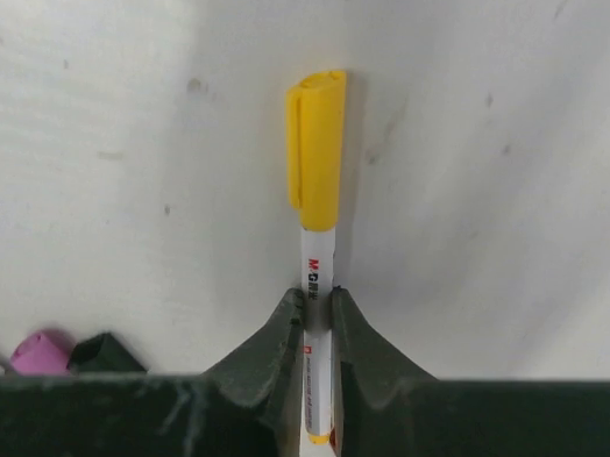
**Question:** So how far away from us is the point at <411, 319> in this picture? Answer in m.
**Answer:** The camera is 0.159 meters from the point at <411, 319>.

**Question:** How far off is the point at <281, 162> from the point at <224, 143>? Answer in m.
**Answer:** Around 0.016 meters, point to point.

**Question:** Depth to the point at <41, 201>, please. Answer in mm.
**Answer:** The point at <41, 201> sits about 127 millimeters away.

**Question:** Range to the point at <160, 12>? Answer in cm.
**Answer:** Its depth is about 10.6 centimeters.

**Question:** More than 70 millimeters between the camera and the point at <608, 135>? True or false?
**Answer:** true

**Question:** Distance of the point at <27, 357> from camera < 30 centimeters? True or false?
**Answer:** true

